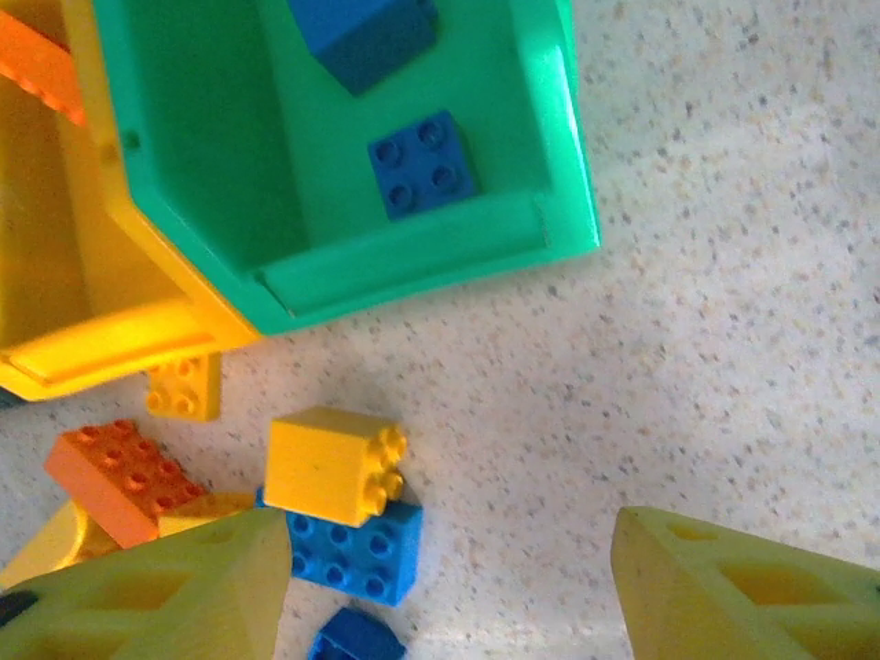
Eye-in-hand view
Determine the axial distance between the fingertips and the green bin near (557, 124). Report lengths in centimeters. Just the number.
Answer:
7.1
The green bin near (557, 124) — how much sideways and how much up or down to line up? Report lengths in centimeters. Just the number. Count right and down as positive.
Answer:
[+2.6, -6.1]
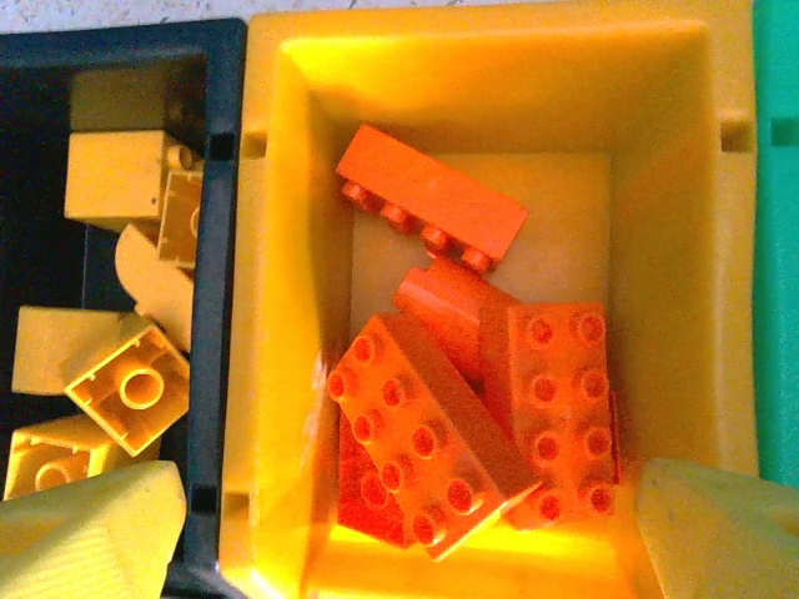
Determine the axial distance between the fingertips and the yellow bin near (287, 312). Report lengths in centimeters. Just the number.
Answer:
4.8
The yellow bin near (287, 312) — how much sideways and how much up or down to line up? Report lengths in centimeters. Just the number. Use signs: + is right and down.
Answer:
[-3.2, -1.2]
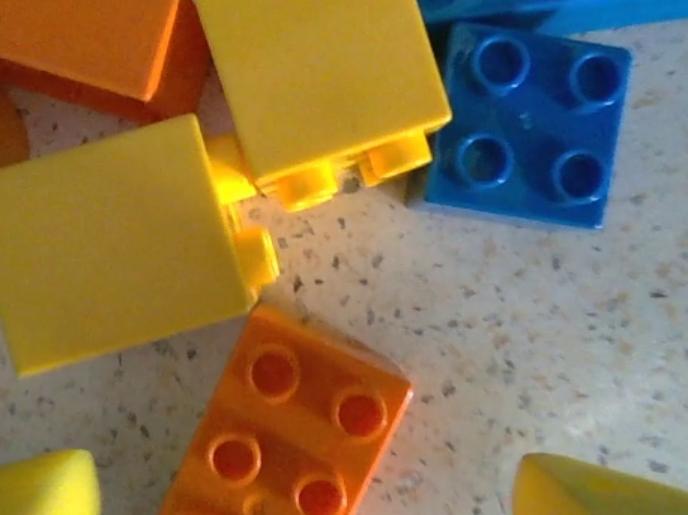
Determine the axial distance between the fingertips and the orange brick near (266, 494). Report lengths in centimeters. Just the number.
Answer:
0.6
The orange brick near (266, 494) — how much sideways and how much up or down to line up? Report lengths in centimeters. Just the number. Use signs: + is right and down.
Answer:
[-0.6, +0.9]
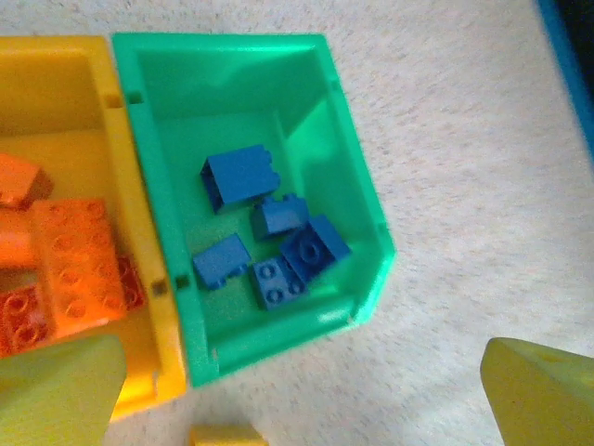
Determine the axial distance between the fingertips and the yellow bin near (141, 232). Report lengths in centimeters. Just the number.
Answer:
7.0
